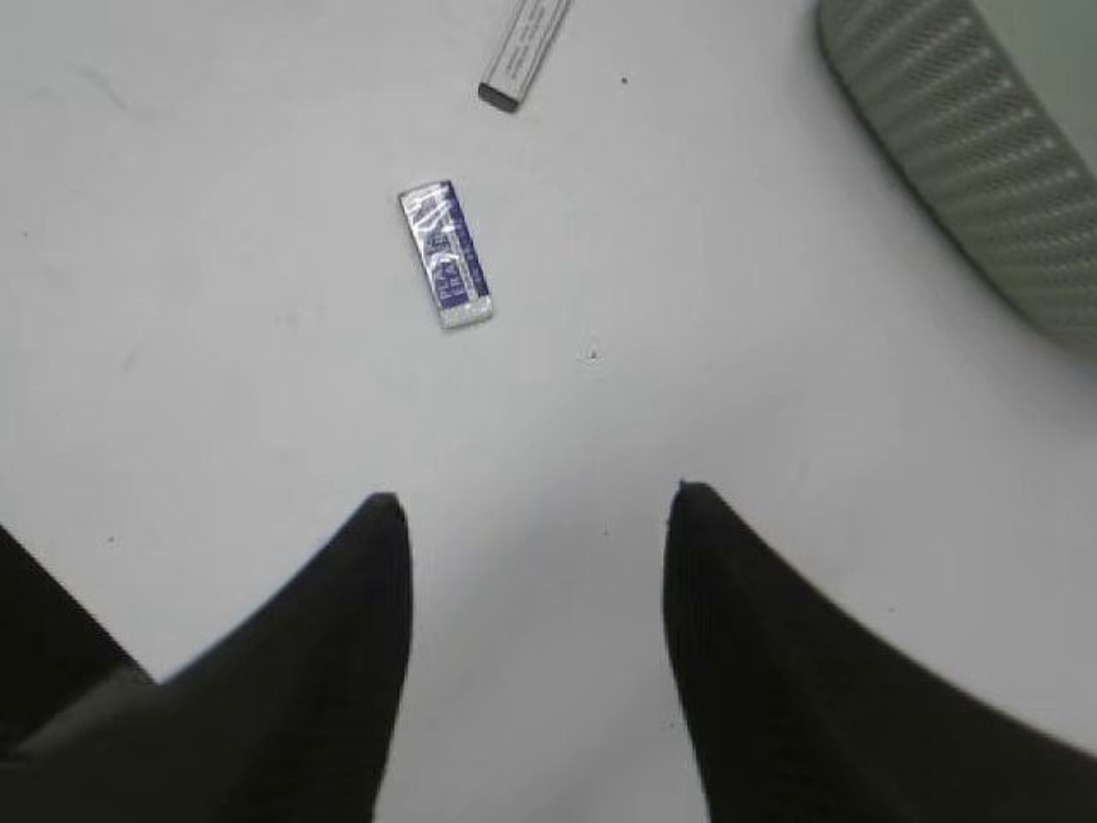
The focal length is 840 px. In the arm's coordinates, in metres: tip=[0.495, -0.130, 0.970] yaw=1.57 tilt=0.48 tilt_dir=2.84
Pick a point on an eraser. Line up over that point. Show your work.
Eraser: at (448, 254)
Where the gripper would land: (457, 470)
Gap right in the image ~ -0.003 m
Gap up in the image ~ 0.075 m
Image right, in the arm's axes = (cos(yaw), sin(yaw)) = (cos(1.57), sin(1.57)) = (0.001, 1.000)
Image up, in the arm's axes = (-sin(yaw), cos(yaw)) = (-1.000, 0.001)
Move = gap right * image right + gap up * image up = -0.003 * (0.001, 1.000) + 0.075 * (-1.000, 0.001) = (-0.075, -0.003) m
New position = tip + move = (0.495, -0.130) + (-0.075, -0.003) = (0.420, -0.133) m
Length of the move = sqrt((-0.075)**2 + (-0.003)**2) = 0.075 m
Lined up already (within 0.02 m)? 0.075 >= 0.02, so no
